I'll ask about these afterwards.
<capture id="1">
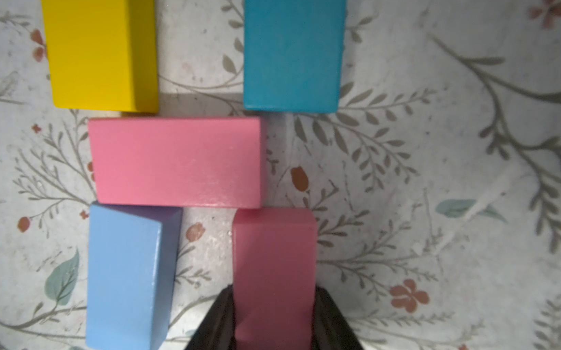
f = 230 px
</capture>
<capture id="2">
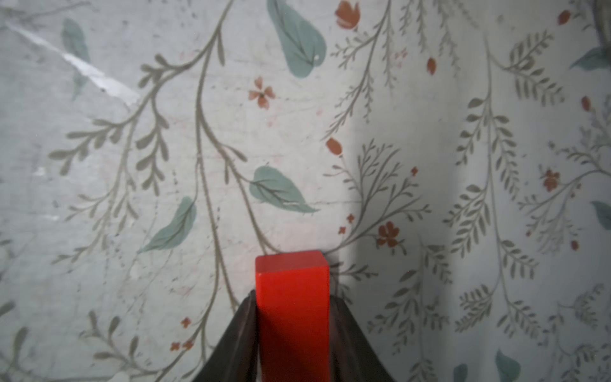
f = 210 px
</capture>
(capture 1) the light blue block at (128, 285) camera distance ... 8.9 cm
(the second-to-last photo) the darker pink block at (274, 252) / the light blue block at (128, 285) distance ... 5.9 cm
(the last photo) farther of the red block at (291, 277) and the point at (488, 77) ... the point at (488, 77)
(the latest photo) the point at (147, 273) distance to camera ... 8.7 cm
